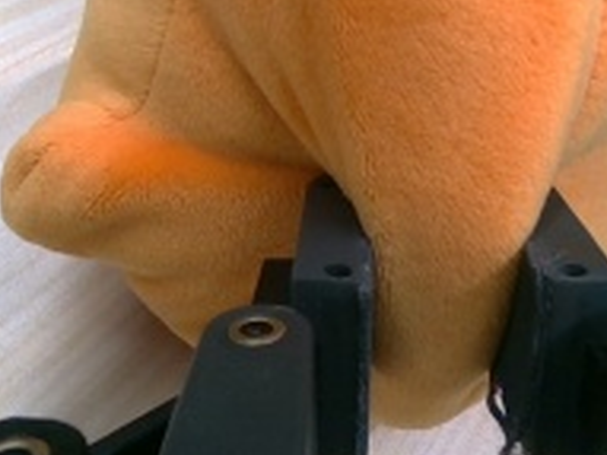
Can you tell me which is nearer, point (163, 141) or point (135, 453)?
point (135, 453)

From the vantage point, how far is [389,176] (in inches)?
3.17

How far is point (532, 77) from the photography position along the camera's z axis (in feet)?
0.25

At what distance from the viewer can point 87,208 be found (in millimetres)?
99

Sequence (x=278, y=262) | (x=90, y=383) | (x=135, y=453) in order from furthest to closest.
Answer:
(x=90, y=383) → (x=278, y=262) → (x=135, y=453)

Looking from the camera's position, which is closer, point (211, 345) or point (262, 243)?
point (211, 345)

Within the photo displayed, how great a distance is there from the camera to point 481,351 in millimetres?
88

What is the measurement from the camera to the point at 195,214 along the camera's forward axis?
9.8 centimetres

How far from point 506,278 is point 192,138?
0.05 meters

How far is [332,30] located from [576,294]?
0.04 metres

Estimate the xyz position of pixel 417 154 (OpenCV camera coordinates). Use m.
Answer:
(0.013, -0.008, 0.079)

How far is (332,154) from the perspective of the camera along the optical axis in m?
0.09

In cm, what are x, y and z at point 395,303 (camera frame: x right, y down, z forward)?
(1.2, 0.9, 8.6)

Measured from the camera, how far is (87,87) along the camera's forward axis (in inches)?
4.08

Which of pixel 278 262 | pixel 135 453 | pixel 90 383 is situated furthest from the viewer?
pixel 90 383

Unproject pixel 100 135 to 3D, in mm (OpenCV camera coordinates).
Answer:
(-28, -13, 100)

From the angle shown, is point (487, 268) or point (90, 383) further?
point (90, 383)

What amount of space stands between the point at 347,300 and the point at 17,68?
13.8cm

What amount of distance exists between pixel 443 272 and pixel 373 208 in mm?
11

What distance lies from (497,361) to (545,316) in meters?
0.02

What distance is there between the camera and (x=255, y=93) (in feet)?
0.33

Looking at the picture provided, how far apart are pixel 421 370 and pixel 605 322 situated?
0.03m

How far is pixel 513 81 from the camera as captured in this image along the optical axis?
7.6 centimetres
